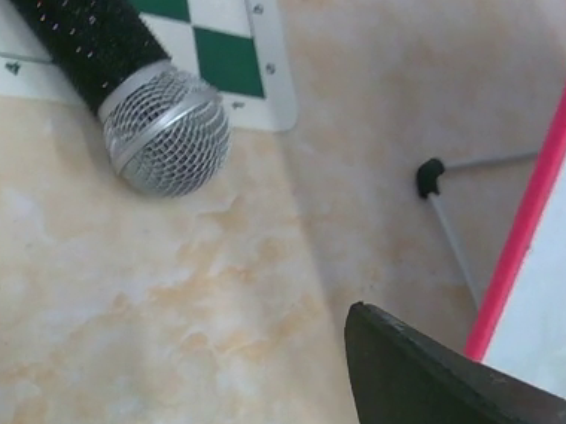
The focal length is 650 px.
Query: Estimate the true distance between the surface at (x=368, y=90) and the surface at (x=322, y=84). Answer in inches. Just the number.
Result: 1.3
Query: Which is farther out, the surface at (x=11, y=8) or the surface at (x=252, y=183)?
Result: surface at (x=252, y=183)
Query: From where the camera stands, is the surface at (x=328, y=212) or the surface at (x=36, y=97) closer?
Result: surface at (x=36, y=97)
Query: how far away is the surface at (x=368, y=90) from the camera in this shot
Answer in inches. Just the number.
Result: 15.2
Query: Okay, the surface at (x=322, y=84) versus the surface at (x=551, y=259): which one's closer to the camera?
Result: surface at (x=551, y=259)
